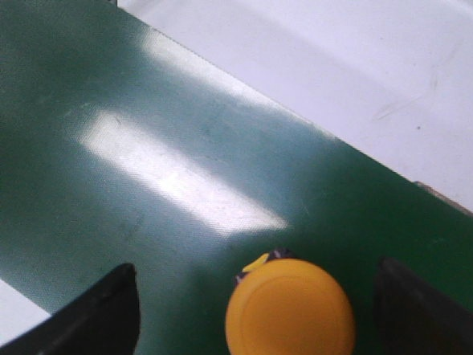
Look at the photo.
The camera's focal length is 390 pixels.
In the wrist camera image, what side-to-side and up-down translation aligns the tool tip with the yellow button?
right: 0.7 cm, down: 0.7 cm

